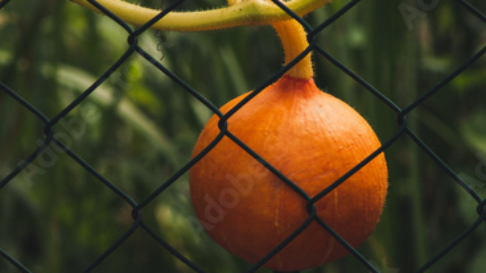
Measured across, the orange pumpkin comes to 11 centimetres.
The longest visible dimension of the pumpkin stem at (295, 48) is 4 centimetres.
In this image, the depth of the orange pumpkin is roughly 66 centimetres.
